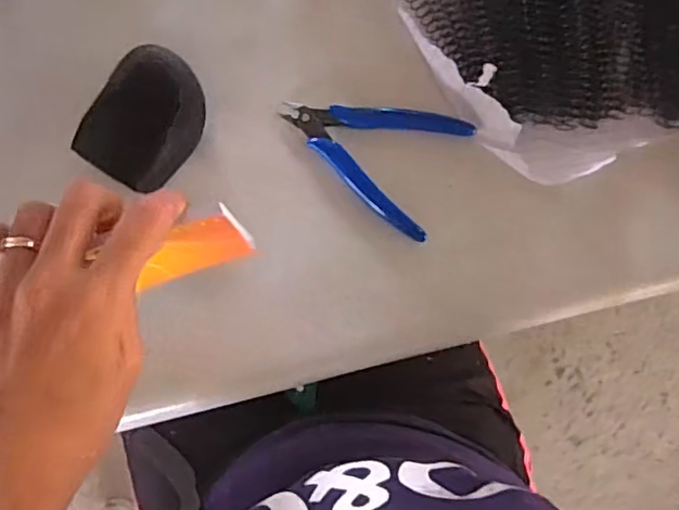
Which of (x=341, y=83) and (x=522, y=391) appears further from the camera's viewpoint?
(x=522, y=391)

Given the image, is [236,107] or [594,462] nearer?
[236,107]

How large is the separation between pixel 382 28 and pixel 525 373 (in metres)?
0.928

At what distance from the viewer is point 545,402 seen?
1207 mm

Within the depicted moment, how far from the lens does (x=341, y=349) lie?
39.8 centimetres

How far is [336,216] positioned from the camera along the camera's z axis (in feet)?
1.328

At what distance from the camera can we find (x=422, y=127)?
1.361ft

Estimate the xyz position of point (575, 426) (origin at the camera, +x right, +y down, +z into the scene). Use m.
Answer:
(0.444, 0.323, 1.177)

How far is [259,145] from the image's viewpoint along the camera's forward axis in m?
0.411

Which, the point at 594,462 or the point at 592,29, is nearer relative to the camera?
the point at 592,29

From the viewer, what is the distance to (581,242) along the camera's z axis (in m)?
0.417

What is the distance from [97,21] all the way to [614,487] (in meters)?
1.134

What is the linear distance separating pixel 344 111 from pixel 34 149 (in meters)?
0.210

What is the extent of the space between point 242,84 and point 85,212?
183 millimetres

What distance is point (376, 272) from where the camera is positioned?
40.0 centimetres

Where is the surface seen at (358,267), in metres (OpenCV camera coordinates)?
(0.012, 0.008, 0.400)

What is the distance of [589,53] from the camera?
1.372ft

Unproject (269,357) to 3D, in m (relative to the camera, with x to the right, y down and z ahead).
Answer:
(-0.044, 0.064, 0.393)

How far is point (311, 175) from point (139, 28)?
5.99 inches

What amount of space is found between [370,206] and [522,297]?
0.116 metres

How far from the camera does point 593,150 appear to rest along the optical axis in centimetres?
41.5
